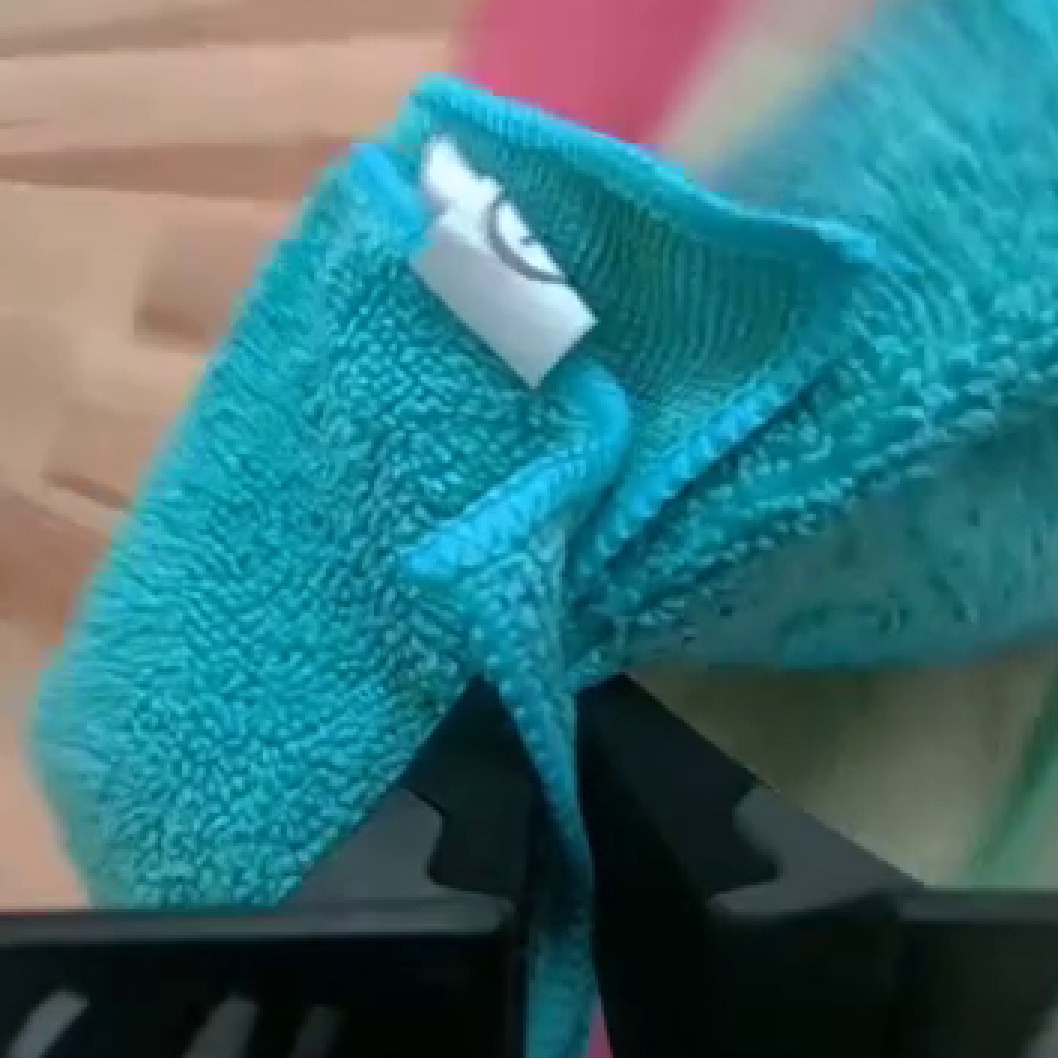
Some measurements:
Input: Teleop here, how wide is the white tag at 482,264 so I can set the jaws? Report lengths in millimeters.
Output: 12
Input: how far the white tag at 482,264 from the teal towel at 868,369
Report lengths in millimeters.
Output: 41
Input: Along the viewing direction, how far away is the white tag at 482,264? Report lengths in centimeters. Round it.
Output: 11
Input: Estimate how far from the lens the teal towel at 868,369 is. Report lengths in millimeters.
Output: 95
